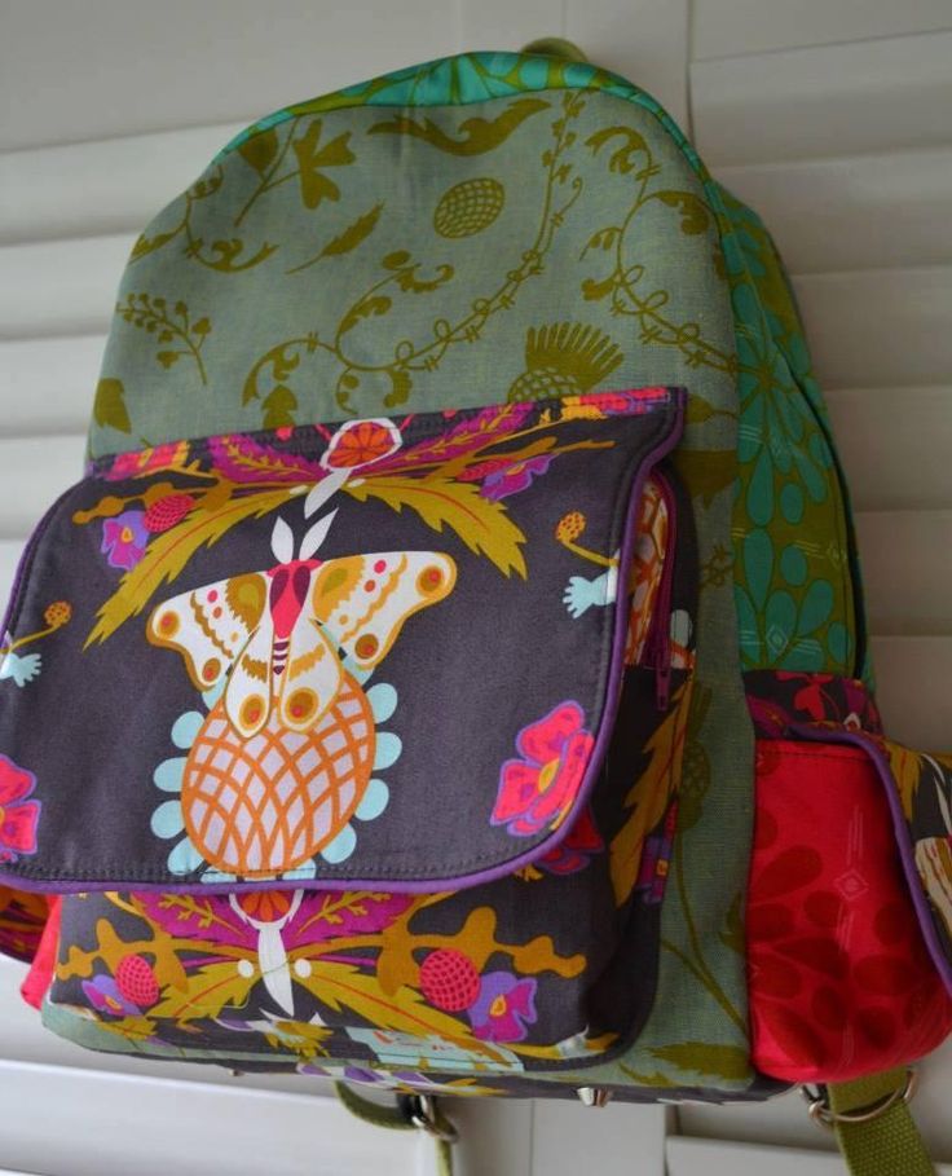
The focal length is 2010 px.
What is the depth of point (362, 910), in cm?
64.8
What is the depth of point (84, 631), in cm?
71.3
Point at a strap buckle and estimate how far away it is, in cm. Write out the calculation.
Pixel: (862, 1111)
Edges: (807, 1113), (915, 1093)
Size in pixels = √((915 - 807)² + (1113 - 1093)²) = 110 px
Actual size ≈ 4.0 cm
Distance = focal length × actual size / size in pixels = 2010 × 4.0 / 110 = 73.1 cm
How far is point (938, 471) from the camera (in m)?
0.784
